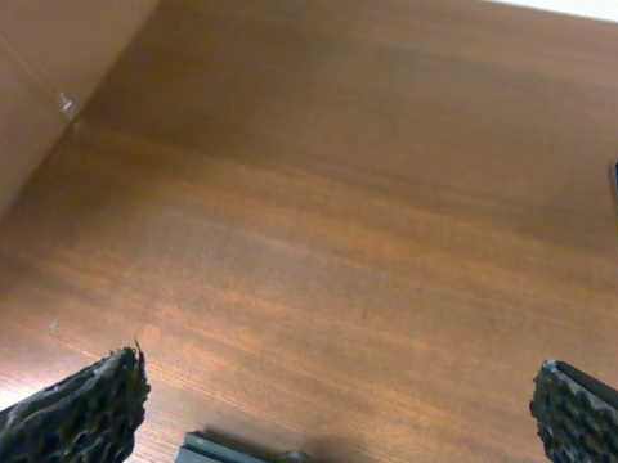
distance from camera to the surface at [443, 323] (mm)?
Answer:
451 mm
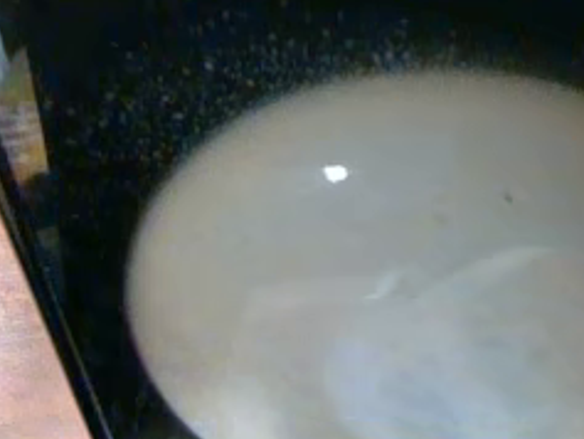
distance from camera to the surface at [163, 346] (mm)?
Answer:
79 mm
